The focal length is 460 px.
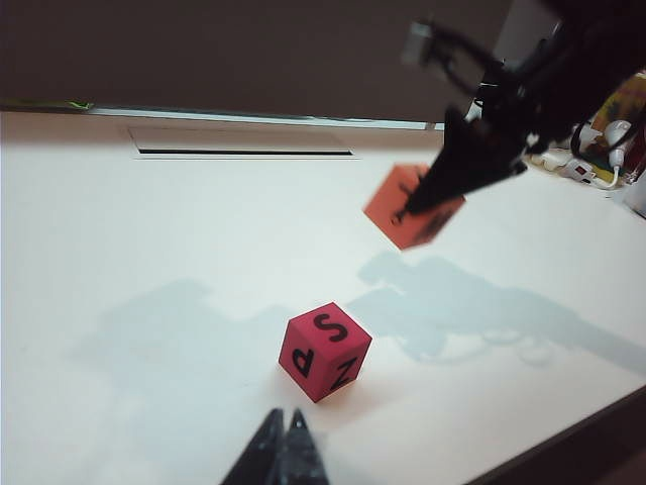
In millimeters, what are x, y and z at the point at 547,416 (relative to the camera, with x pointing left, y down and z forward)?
(-197, 158, 421)

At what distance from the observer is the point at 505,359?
475 millimetres

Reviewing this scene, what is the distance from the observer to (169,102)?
75.5 cm

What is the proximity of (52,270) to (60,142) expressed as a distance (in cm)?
27.6

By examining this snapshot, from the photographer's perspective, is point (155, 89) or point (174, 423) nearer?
point (174, 423)

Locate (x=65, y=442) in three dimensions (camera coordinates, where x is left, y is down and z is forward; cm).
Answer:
(17.4, 12.9, 30.0)

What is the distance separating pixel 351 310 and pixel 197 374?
6.86 inches

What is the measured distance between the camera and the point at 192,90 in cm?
76.1

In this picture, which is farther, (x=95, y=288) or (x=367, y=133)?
(x=367, y=133)

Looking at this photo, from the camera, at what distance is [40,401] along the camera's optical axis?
0.319m

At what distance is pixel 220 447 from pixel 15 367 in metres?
0.162

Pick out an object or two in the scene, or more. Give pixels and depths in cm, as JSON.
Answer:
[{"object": "red block", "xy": [323, 350], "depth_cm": 35.1}, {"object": "orange block", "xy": [388, 206], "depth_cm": 36.6}]

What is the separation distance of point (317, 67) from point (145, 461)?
0.722 meters

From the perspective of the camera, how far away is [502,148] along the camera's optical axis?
0.293 meters

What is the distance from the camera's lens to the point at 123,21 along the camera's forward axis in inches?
25.76

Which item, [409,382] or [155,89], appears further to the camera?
[155,89]

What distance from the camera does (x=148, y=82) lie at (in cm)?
72.0

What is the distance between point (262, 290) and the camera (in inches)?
18.60
